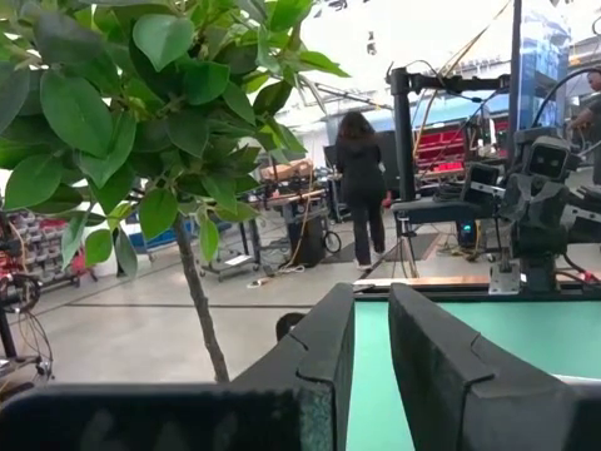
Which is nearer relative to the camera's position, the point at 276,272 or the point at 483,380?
the point at 483,380

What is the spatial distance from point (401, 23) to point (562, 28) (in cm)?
365.0

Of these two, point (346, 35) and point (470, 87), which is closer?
point (470, 87)

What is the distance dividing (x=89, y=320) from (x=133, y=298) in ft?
1.90

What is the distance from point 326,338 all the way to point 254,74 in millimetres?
187

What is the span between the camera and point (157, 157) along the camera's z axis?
22.2 centimetres

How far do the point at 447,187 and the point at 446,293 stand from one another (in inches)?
20.59

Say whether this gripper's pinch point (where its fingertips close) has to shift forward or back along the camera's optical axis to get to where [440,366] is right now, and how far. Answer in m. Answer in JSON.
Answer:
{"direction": "back", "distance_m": 0.042}

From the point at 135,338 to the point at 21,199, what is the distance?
3.61m

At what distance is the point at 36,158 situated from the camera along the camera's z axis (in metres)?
0.20

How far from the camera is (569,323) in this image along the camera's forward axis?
553mm

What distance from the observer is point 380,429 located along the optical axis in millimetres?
414

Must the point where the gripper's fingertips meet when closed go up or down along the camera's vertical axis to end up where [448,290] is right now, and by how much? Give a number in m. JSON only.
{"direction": "down", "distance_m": 0.107}

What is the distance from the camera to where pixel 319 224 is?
527.7cm

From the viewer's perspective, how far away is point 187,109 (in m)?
0.21

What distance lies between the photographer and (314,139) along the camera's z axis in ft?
17.65

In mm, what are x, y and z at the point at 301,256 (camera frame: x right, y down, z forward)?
(20, 377, 4984)

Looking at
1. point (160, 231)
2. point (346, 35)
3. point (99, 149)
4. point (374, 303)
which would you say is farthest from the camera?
point (346, 35)

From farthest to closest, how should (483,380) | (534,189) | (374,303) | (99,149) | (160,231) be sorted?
1. (374,303)
2. (534,189)
3. (160,231)
4. (99,149)
5. (483,380)

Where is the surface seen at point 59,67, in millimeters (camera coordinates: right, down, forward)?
(-108, -71, 192)

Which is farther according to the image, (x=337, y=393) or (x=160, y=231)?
(x=160, y=231)

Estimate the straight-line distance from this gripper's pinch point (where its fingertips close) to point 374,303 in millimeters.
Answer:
711

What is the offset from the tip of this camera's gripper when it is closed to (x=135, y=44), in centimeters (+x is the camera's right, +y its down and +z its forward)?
(-9.0, -9.8, 7.2)

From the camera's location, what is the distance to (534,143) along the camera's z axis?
1.753ft

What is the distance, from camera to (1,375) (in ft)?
9.45

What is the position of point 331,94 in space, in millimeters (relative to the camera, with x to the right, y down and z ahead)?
(385, -1599, 4965)

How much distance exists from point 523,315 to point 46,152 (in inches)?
25.82
